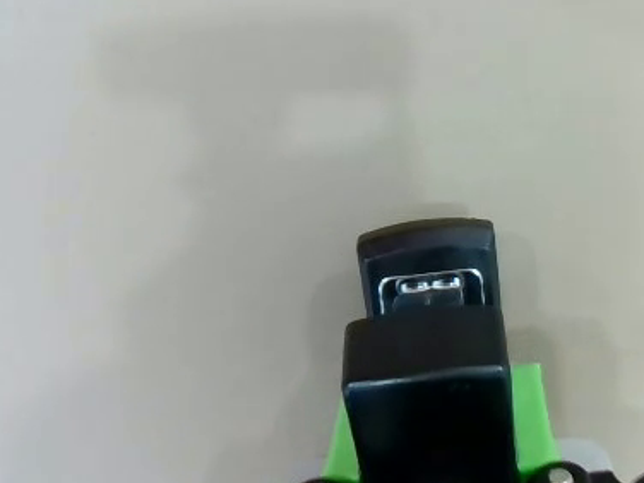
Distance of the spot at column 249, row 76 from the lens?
Approximately 6.1in
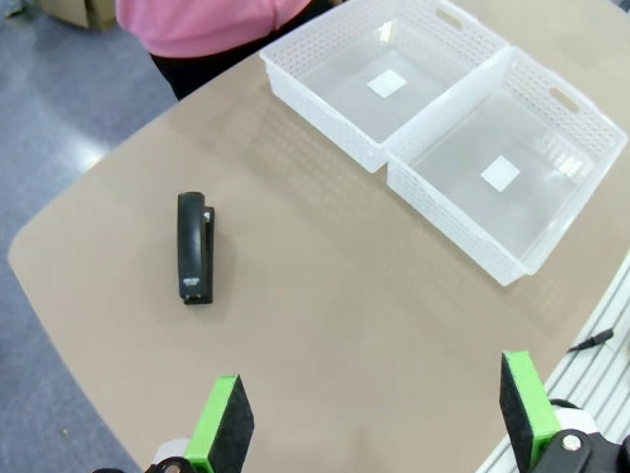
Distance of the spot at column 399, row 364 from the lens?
Approximately 18.6in
